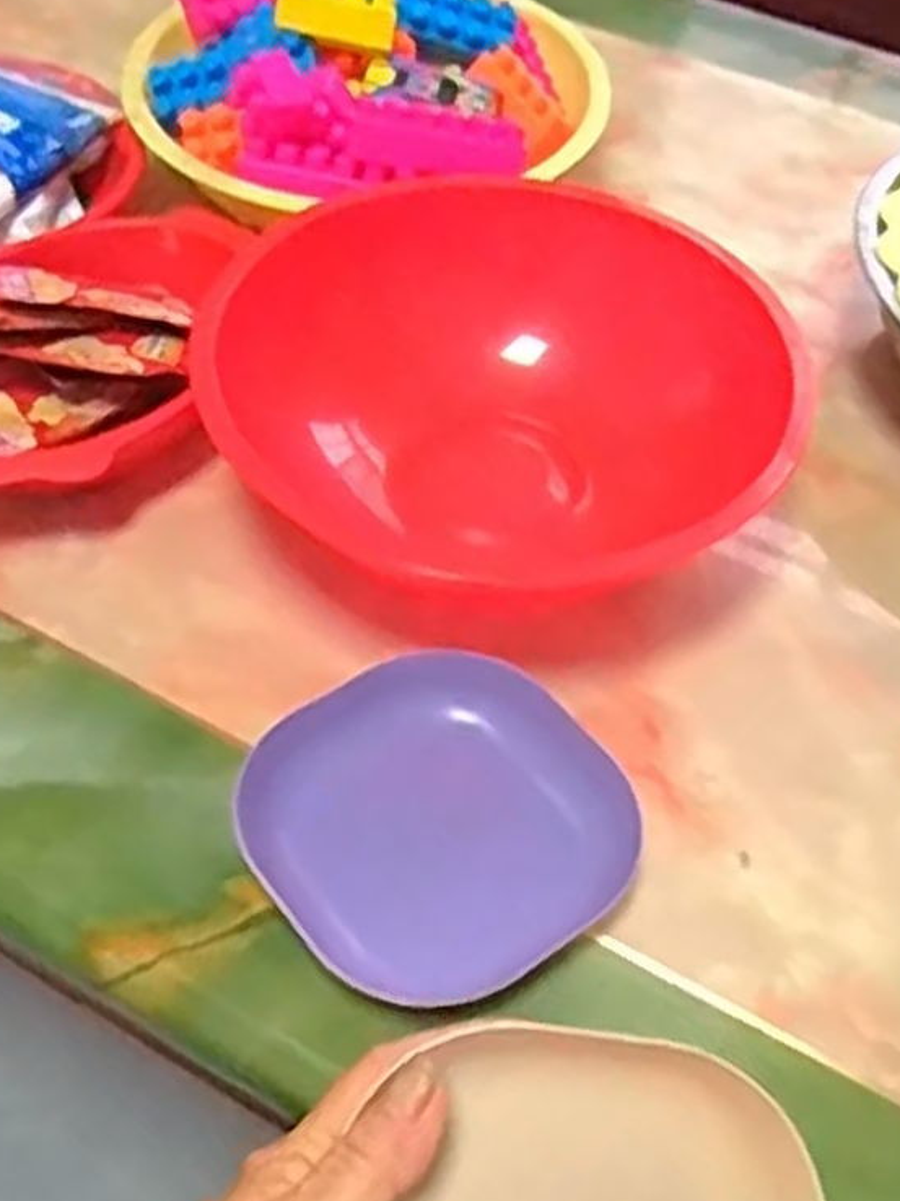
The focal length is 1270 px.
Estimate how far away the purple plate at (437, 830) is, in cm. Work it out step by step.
Opposite edges: (293, 931), (576, 721)
Real size ~ 12.7 cm
Size in the image = sqrt((576 - 293)**2 + (931 - 721)**2) = 352 px
Depth = focal length * real size / size in the image = 1270 * 12.7 / 352 = 45.8 cm
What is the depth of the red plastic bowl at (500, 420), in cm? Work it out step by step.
Opposite edges: (192, 393), (811, 393)
Real size ~ 27.8 cm
Size in the image = 811 - 192 = 619 px
Depth = focal length * real size / size in the image = 1270 * 27.8 / 619 = 57.0 cm
